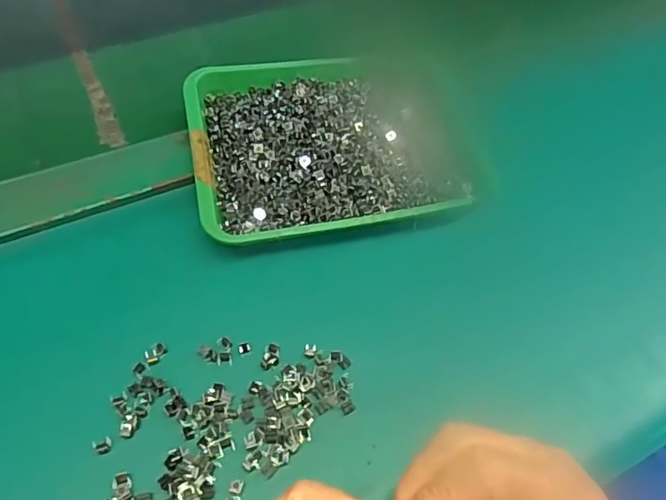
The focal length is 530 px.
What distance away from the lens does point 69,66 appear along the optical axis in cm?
47.5

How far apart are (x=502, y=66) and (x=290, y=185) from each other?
0.626 meters

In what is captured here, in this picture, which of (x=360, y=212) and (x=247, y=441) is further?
(x=360, y=212)

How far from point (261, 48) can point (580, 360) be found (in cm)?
39.0

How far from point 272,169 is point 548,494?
0.271 metres

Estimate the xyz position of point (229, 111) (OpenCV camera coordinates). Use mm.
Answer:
(-81, -108, 411)

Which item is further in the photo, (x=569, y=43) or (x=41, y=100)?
(x=569, y=43)

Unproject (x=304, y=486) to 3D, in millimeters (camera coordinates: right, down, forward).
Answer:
(-12, 96, 214)

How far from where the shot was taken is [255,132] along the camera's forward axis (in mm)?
396

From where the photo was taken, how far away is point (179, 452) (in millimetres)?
280

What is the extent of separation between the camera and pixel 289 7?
558 mm

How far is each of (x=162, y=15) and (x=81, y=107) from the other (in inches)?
5.70

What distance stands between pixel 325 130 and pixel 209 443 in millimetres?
234

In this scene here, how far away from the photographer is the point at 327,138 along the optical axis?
15.55 inches

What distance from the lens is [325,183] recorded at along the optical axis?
37.4cm

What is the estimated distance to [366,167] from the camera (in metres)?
0.379

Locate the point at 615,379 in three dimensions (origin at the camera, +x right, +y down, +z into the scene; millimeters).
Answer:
(182, 84, 342)

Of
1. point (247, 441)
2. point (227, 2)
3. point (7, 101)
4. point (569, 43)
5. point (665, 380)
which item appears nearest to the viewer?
point (247, 441)

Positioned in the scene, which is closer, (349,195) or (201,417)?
(201,417)

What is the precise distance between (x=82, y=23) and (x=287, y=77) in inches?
8.90

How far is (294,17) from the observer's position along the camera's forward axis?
0.549m

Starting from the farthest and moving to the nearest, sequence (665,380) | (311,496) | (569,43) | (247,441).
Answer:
(569,43) → (665,380) → (247,441) → (311,496)

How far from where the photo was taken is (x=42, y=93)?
17.71 inches
